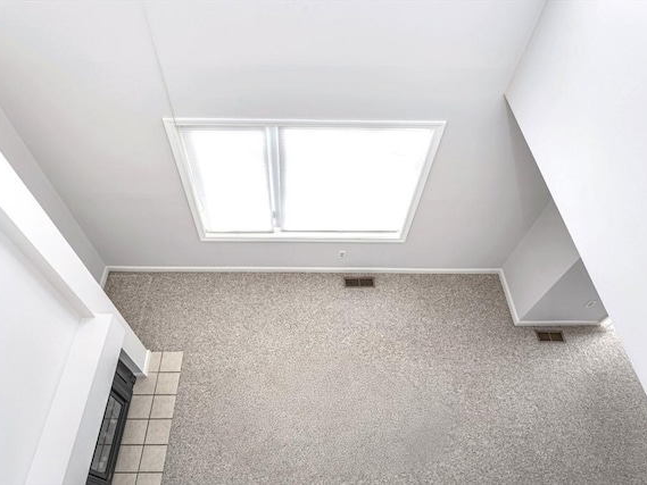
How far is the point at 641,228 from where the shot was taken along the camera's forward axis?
4.60 feet

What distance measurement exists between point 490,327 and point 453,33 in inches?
81.4

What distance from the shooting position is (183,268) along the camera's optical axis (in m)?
3.37

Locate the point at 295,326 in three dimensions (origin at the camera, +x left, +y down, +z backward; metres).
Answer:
(0.20, 0.60, -3.15)

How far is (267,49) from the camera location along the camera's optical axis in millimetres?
2005

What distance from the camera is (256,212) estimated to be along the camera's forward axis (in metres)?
2.98

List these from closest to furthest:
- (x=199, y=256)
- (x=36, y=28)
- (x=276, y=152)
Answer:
(x=36, y=28), (x=276, y=152), (x=199, y=256)

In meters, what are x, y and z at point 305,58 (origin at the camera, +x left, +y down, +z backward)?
(0.08, -0.85, -2.05)

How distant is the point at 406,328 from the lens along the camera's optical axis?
10.4 feet

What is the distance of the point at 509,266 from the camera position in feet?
11.0

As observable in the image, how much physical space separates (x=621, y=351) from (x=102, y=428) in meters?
3.38

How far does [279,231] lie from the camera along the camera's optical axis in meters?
3.12

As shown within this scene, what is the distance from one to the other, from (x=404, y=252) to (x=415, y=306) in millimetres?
405

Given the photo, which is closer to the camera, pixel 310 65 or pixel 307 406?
pixel 310 65

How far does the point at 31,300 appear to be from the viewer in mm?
1691

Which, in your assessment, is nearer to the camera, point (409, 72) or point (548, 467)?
point (409, 72)

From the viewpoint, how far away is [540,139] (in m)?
1.98

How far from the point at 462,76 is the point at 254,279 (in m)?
2.02

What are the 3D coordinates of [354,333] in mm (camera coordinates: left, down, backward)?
(-215, 641, -3142)

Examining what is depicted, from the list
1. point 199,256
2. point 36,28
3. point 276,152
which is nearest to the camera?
point 36,28

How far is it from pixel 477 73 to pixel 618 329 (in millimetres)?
1292

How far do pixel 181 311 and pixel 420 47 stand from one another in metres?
2.32
